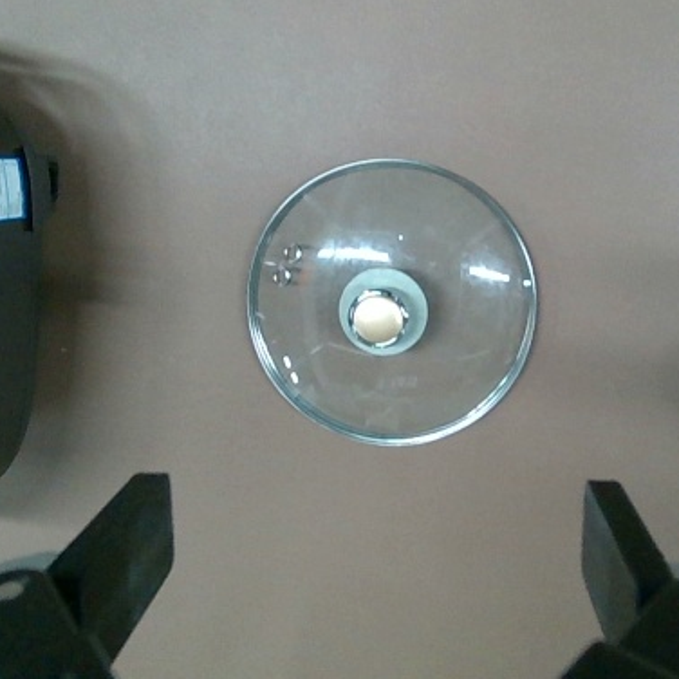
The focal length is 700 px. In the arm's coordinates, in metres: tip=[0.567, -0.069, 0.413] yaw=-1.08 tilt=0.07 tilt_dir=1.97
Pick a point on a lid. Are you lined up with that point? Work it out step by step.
Lid: pixel (394, 300)
Going straight down, the gripper lands at: (446, 286)
Offset right in the image ≈ -0.038 m
Offset up in the image ≈ -0.003 m
Image right, in the arm's axes = (cos(yaw), sin(yaw)) = (cos(-1.08), sin(-1.08)) = (0.471, -0.882)
Image up, in the arm's axes = (-sin(yaw), cos(yaw)) = (0.882, 0.471)
Move = offset right × image right + offset up × image up = -0.038 × (0.471, -0.882) + (-0.003) × (0.882, 0.471) = (-0.021, 0.032) m
New position = tip + move = (0.567, -0.069) + (-0.021, 0.032) = (0.546, -0.037) m
Distance to move = √((-0.021)² + 0.032²) = 0.038 m
Lined up (within 0.02 m)? 0.038 ≥ 0.02, so no
